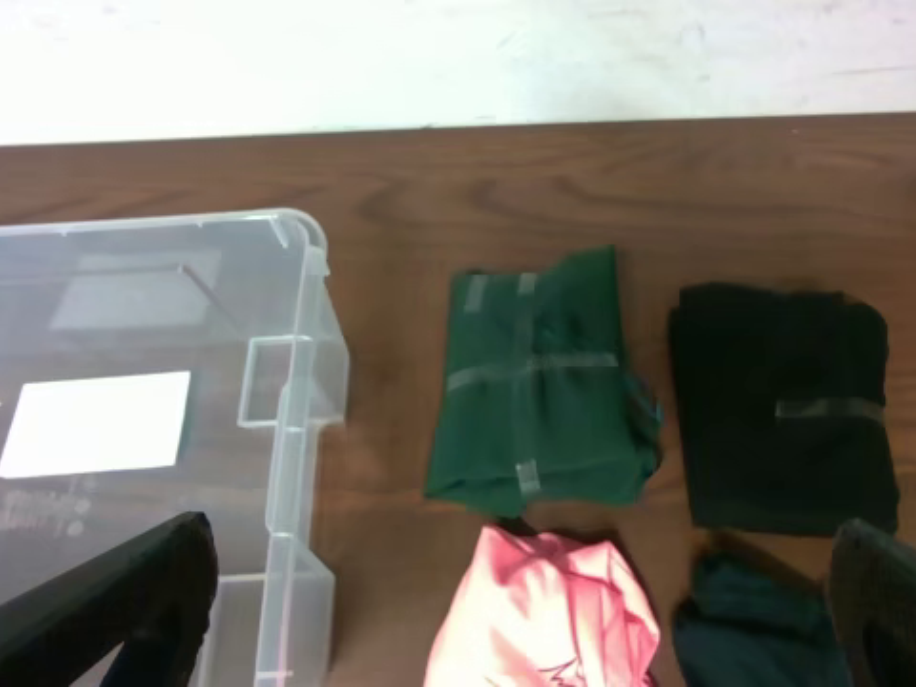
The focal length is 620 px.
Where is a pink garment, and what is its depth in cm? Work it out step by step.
Location: (550, 626)
Edges: (451, 606), (649, 606)
Size in pixels = 649 - 451 = 198 px
Real size ≈ 11.7 cm
Depth = focal length × real size / size in pixels = 620 × 11.7 / 198 = 36.6 cm
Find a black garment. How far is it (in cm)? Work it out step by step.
Location: (779, 353)
Edges: (775, 293), (791, 533)
Size in pixels = √((791 - 775)² + (533 - 293)²) = 241 px
Real size ≈ 16.4 cm
Depth = focal length × real size / size in pixels = 620 × 16.4 / 241 = 42.2 cm
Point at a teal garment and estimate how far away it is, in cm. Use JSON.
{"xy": [546, 437], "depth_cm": 39.7}
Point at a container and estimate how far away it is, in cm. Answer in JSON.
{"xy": [168, 294], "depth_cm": 42.2}
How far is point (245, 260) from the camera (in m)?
0.392
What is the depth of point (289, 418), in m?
0.308
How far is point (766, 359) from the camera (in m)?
0.423
